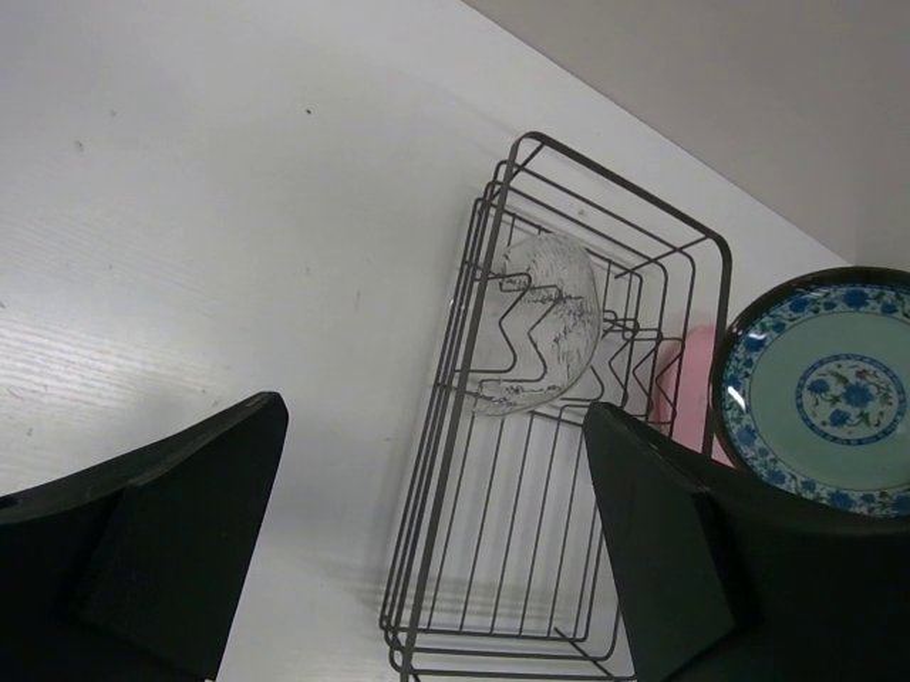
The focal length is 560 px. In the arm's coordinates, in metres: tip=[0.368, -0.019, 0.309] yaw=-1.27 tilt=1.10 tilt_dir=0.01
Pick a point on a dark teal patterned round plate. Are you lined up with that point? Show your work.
Dark teal patterned round plate: at (811, 375)
Where the gripper would land if lowered vertically: (247, 418)
Offset right in the image ≈ 0.287 m
Offset up in the image ≈ 0.027 m
Image right, in the arm's axes = (cos(yaw), sin(yaw)) = (cos(-1.27), sin(-1.27)) = (0.296, -0.955)
Image up, in the arm's axes = (-sin(yaw), cos(yaw)) = (0.955, 0.296)
Move = offset right × image right + offset up × image up = 0.287 × (0.296, -0.955) + 0.027 × (0.955, 0.296) = (0.111, -0.266) m
Goal = tip + move = (0.368, -0.019) + (0.111, -0.266) = (0.479, -0.285) m
Distance to move = √(0.111² + (-0.266)²) = 0.288 m
Lined up (within 0.02 m)? 0.288 ≥ 0.02, so no
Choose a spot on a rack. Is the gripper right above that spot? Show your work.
Rack: at (501, 590)
Where the gripper would land if lowered vertically: (247, 418)
Offset right in the image ≈ 0.223 m
Offset up in the image ≈ -0.149 m
Image right, in the arm's axes = (cos(yaw), sin(yaw)) = (cos(-1.27), sin(-1.27)) = (0.296, -0.955)
Image up, in the arm's axes = (-sin(yaw), cos(yaw)) = (0.955, 0.296)
Move = offset right × image right + offset up × image up = 0.223 × (0.296, -0.955) + (-0.149) × (0.955, 0.296) = (-0.076, -0.257) m
Goal = tip + move = (0.368, -0.019) + (-0.076, -0.257) = (0.292, -0.276) m
Distance to move = √((-0.076)² + (-0.257)²) = 0.268 m
Lined up (within 0.02 m)? 0.268 ≥ 0.02, so no
